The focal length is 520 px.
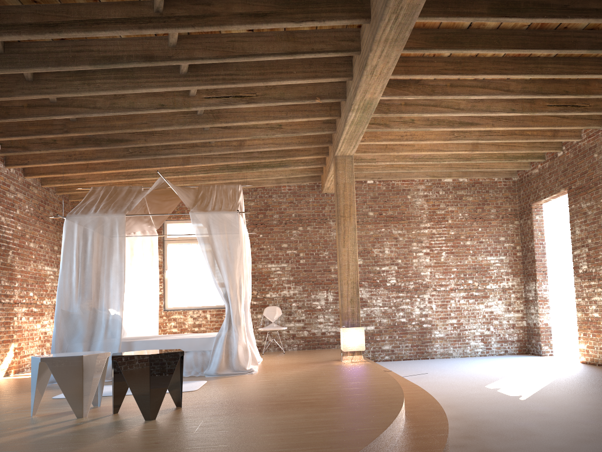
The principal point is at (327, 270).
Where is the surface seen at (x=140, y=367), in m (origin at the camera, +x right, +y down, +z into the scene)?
(-1.40, 0.72, 3.89)

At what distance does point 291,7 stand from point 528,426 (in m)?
4.23

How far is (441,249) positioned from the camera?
10685mm

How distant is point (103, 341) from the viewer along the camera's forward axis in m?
6.48

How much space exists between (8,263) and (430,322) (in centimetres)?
749

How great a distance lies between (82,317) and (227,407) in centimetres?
322

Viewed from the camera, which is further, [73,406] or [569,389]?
[569,389]

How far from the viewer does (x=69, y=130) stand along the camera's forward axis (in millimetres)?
6689

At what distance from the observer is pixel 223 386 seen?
18.0 ft

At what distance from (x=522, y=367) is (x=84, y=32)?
25.0ft

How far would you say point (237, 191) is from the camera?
298 inches

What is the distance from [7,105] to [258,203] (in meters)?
4.99

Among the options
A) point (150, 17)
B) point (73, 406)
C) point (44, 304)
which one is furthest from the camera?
point (44, 304)

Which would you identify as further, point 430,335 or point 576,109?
point 430,335

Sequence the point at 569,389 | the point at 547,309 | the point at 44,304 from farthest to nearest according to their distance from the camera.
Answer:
the point at 547,309
the point at 44,304
the point at 569,389

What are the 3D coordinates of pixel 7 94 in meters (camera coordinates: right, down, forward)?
(-3.40, -1.87, 5.51)

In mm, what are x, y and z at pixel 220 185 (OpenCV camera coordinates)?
(-1585, -1261, 7678)

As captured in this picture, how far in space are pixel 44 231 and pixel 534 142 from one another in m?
8.68

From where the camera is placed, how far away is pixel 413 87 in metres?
6.53

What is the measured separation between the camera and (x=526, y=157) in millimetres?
9704

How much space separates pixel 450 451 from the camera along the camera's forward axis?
3.79 metres

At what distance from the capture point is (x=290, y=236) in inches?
411
